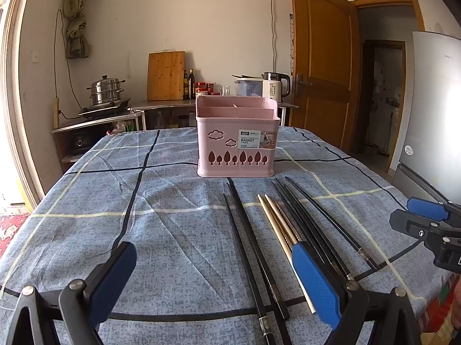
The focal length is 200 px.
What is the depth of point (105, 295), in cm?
6.5
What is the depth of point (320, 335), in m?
0.114
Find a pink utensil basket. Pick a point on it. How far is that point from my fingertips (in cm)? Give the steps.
Where the fingertips would meet: pixel (212, 238), depth ≈ 13.1 cm
Pink utensil basket: pixel (238, 128), depth ≈ 31.9 cm
Forward = object depth - fingertip depth = 31.9 - 13.1 = 18.8 cm
Right of the fingertips ≈ 4.2 cm
Down from the fingertips ≈ -13.4 cm
Total distance = sqrt(forward^2 + right^2 + down^2) = sqrt(18.8^2 + 4.2^2 + (-13.4)^2) = 23.5 cm
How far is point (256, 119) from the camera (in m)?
0.308
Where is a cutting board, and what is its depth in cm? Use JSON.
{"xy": [166, 66], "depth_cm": 137.4}
